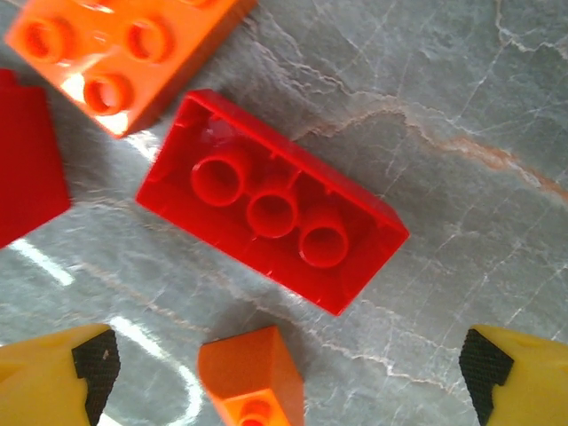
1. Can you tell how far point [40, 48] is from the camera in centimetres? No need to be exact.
~8 centimeters
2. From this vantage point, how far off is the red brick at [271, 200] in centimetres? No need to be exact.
~9 centimeters
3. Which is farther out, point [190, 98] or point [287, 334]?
point [287, 334]
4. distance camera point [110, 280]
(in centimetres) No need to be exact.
~12 centimeters
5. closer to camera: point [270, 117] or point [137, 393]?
point [270, 117]
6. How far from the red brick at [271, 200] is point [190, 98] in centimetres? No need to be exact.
~3 centimeters
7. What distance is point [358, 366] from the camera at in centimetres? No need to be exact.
~13 centimeters
